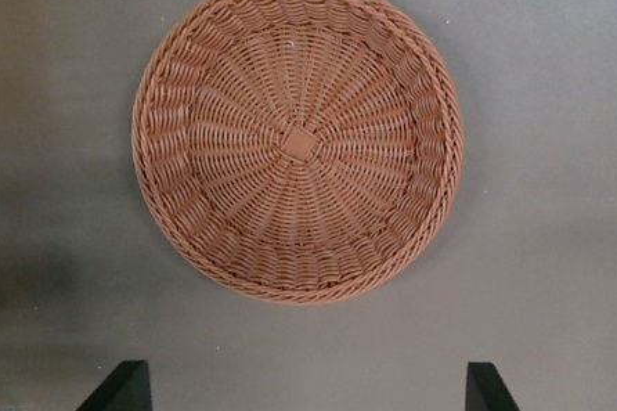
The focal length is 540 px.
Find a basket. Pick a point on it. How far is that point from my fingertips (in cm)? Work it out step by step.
Where the fingertips would meet: pixel (312, 370), depth ≈ 16.3 cm
Basket: pixel (298, 125), depth ≈ 51.0 cm
Ahead = object depth - fingertip depth = 51.0 - 16.3 = 34.7 cm
Right of the fingertips ≈ -3.9 cm
Down from the fingertips ≈ -12.2 cm
Distance = √(ahead² + right² + down²) = √(34.7² + (-3.9)² + (-12.2)²) = 37.0 cm
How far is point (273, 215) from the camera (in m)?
0.533
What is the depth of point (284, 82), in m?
0.503
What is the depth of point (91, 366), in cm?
59.2
